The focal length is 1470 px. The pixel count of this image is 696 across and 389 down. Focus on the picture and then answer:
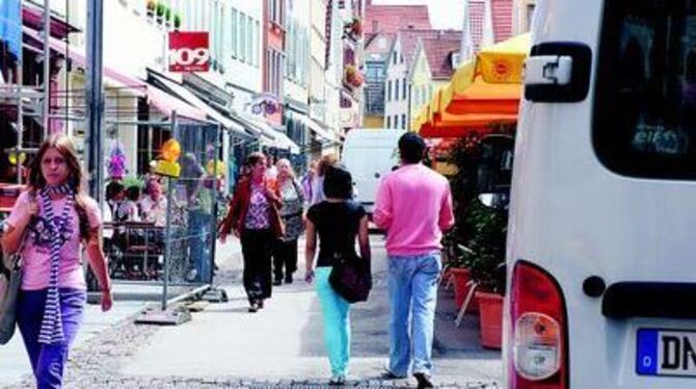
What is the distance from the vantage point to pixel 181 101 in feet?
101

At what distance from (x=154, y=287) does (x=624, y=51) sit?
41.6 feet

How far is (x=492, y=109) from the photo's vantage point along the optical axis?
17141 mm

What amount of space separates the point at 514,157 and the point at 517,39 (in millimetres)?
8918

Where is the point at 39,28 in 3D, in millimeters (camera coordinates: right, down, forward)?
(-4292, -2309, 20531)

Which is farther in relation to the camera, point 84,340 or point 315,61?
point 315,61

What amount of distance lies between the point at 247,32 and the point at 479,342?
38077mm

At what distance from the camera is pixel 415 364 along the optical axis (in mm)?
10039

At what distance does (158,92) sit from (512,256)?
82.2ft

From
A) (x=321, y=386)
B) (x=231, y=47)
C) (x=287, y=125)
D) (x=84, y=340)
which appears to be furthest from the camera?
(x=287, y=125)

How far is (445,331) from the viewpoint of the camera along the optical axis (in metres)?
13.6

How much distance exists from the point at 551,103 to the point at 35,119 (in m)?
14.5

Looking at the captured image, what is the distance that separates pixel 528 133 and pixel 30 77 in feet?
58.8

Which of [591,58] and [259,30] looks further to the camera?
[259,30]

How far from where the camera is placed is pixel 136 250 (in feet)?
54.1

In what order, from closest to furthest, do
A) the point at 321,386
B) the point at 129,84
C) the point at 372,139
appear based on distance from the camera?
the point at 321,386 < the point at 129,84 < the point at 372,139

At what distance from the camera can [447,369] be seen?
1110 cm

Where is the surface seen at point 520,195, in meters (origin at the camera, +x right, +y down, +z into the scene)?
(0.54, 0.00, 4.61)

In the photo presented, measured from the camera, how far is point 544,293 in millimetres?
4473

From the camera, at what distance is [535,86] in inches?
175

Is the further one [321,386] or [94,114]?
[94,114]

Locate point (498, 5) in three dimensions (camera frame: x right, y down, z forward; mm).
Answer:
(5450, -6846, 53500)

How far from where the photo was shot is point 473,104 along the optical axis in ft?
55.1
